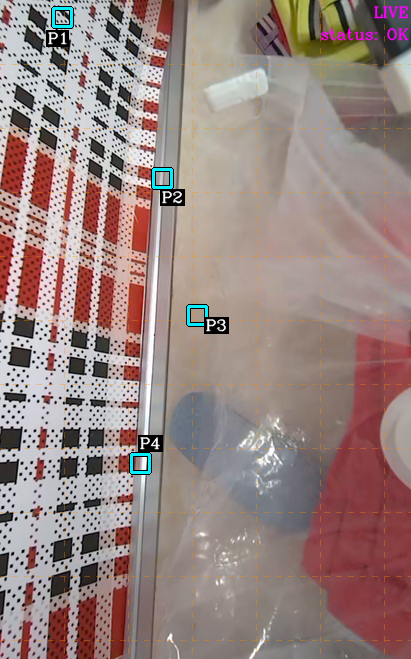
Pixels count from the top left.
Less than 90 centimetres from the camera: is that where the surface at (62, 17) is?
yes

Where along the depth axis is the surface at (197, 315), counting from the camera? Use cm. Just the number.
46.0

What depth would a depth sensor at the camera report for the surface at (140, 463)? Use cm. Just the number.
48.6

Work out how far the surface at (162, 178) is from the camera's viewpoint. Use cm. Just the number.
55.0

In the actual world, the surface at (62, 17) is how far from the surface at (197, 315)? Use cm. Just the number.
40.5

